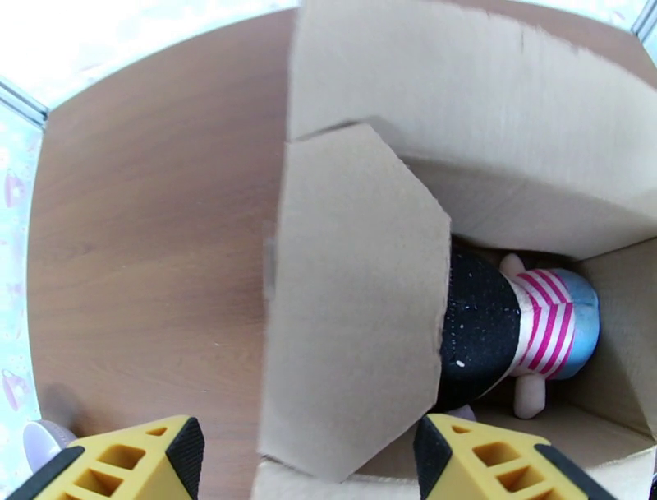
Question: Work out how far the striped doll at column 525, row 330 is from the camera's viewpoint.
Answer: From the lens, the striped doll at column 525, row 330 is about 18.2 cm away.

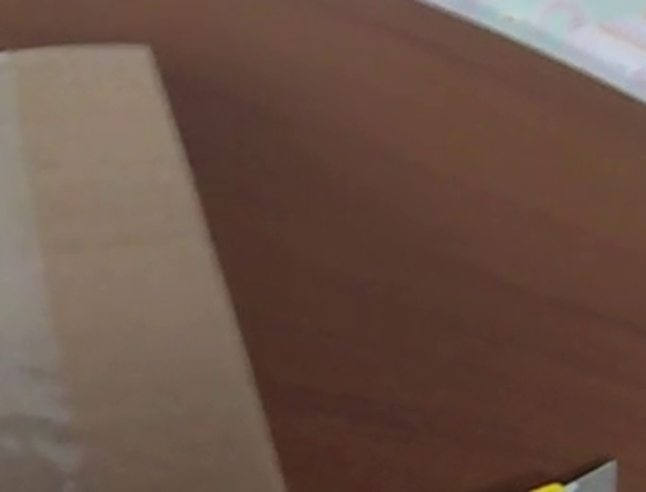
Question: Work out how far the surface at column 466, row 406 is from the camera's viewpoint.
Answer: From the lens, the surface at column 466, row 406 is about 35.8 cm away.

